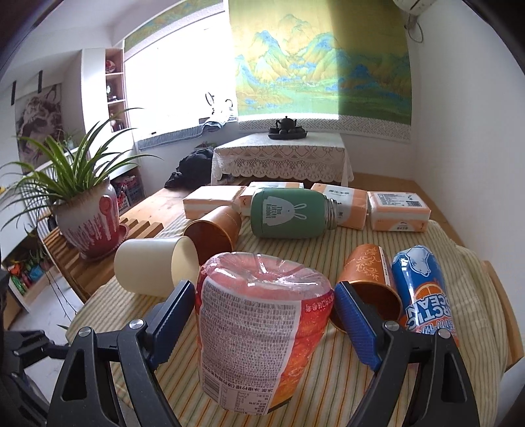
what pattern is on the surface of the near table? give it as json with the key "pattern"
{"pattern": "stripes"}

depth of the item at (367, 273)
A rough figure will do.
6 in.

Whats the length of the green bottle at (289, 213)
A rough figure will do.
5 in.

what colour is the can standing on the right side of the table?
it's mostly blue with some white and red or orange.

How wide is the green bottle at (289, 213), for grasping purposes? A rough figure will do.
3 in.

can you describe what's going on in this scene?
a black gripper is reaching over a table and holding a wrapped package between its fingers. around it are several cups, containers and small boxes, with a potted plant off to the left. behind that is a bright room with a window and a small cloth-covered table.

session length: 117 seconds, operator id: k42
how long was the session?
117 seconds

